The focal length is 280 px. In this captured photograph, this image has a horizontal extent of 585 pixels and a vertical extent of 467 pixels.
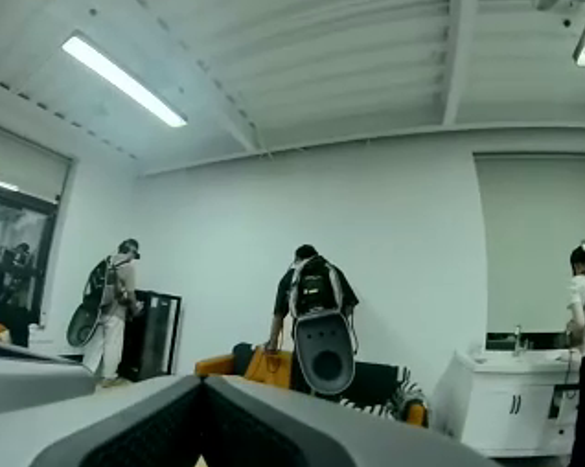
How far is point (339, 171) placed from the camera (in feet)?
8.704

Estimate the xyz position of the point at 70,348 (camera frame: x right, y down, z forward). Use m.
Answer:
(-2.507, 1.397, 2.400)

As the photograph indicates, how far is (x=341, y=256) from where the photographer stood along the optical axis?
8.140 feet

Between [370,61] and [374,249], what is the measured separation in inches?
56.69

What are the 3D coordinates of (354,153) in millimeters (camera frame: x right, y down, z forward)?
(592, -740, 2647)

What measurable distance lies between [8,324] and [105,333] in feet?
4.245

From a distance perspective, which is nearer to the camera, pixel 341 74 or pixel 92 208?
pixel 341 74

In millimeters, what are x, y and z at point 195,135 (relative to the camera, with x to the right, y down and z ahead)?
(-1009, -1096, 2813)

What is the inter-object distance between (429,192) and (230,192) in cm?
192.4

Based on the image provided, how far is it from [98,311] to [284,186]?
7.115ft

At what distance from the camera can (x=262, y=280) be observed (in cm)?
265.0

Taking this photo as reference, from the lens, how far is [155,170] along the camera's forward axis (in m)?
3.280

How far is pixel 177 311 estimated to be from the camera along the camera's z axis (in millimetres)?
2750

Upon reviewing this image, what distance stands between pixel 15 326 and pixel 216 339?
7.517 feet

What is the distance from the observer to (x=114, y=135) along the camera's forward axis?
8.929ft

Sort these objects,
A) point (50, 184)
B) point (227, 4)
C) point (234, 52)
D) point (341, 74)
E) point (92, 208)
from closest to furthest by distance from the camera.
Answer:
point (227, 4), point (234, 52), point (341, 74), point (50, 184), point (92, 208)

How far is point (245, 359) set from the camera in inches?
93.78

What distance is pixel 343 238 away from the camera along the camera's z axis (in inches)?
99.08

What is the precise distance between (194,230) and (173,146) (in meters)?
1.071

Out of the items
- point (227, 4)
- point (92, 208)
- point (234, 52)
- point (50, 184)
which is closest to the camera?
point (227, 4)

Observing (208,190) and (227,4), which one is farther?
(208,190)

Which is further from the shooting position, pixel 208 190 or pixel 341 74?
pixel 208 190

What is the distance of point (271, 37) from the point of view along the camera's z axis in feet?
5.464
